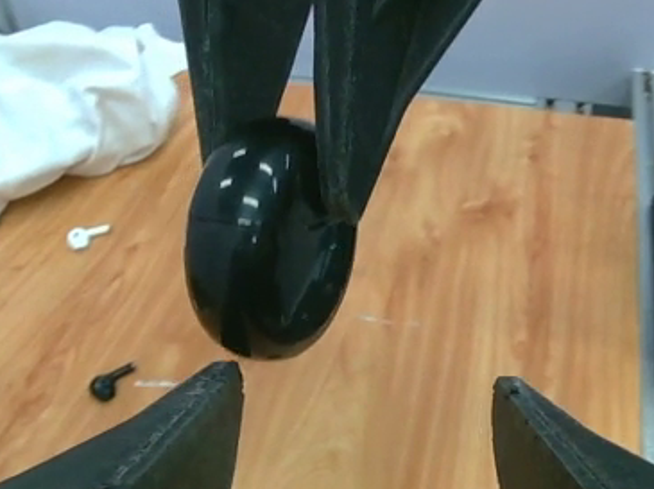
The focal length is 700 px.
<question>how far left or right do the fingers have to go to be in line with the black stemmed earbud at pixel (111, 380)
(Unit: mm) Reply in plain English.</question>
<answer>Measured left/right from the fingertips, the black stemmed earbud at pixel (111, 380) sits 160 millimetres to the left.</answer>
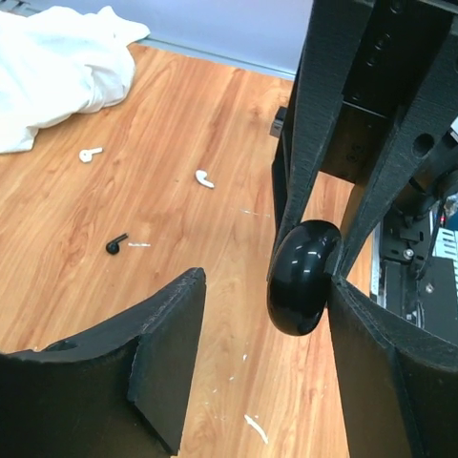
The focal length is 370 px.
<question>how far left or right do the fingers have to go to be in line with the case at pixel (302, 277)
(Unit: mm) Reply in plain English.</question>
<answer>Measured left/right from the fingertips, the case at pixel (302, 277) sits 15 millimetres to the right.</answer>
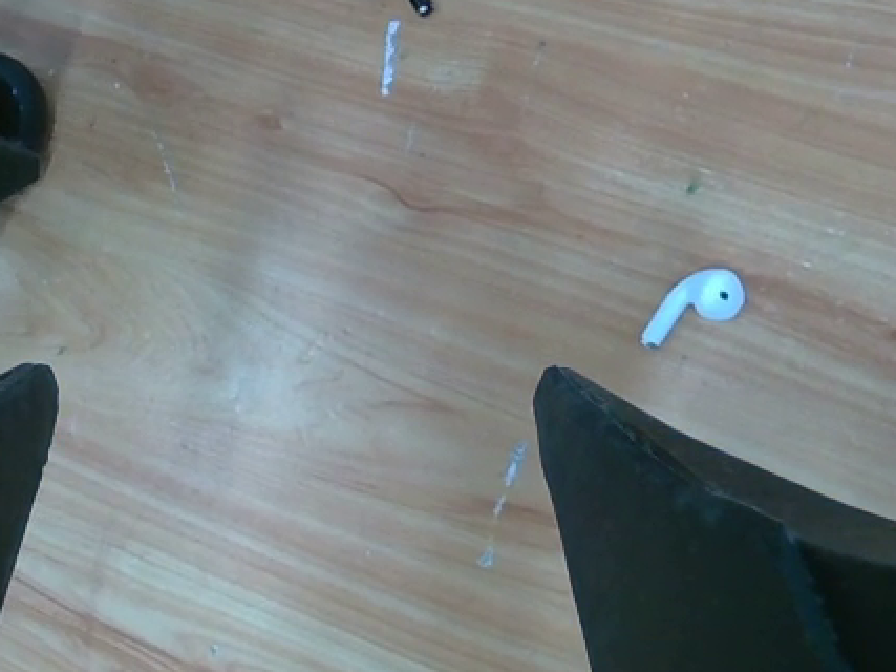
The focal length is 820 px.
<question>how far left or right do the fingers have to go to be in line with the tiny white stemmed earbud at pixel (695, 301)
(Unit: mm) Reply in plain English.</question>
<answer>Measured left/right from the fingertips, the tiny white stemmed earbud at pixel (695, 301) sits 118 millimetres to the right.</answer>
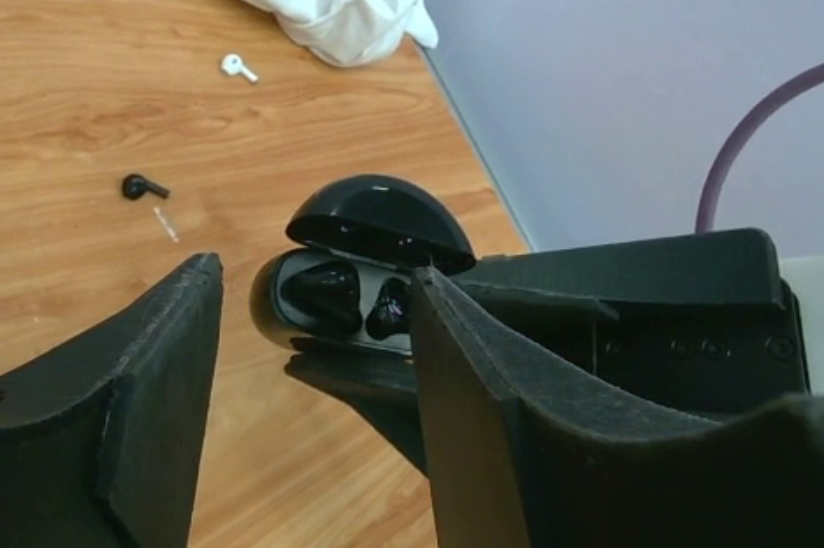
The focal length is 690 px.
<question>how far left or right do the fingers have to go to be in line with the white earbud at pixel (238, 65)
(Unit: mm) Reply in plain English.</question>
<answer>Measured left/right from the fingertips, the white earbud at pixel (238, 65) sits 67 millimetres to the left.</answer>
